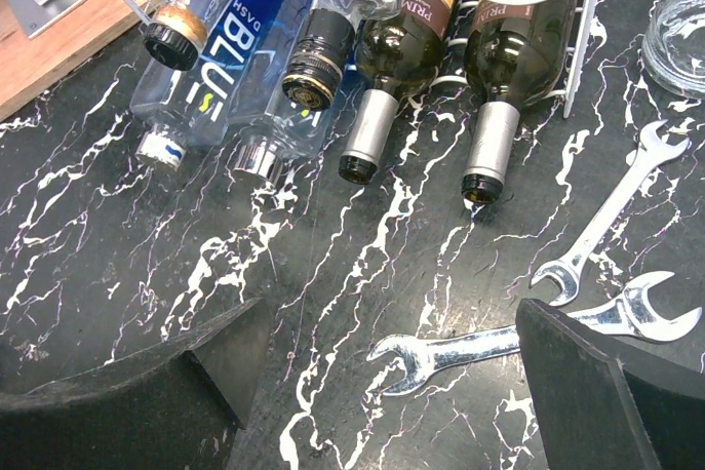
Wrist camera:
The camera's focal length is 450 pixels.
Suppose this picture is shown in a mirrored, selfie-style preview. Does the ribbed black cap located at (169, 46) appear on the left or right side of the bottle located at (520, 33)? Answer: Right
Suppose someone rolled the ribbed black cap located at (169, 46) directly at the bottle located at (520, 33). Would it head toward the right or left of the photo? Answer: Right
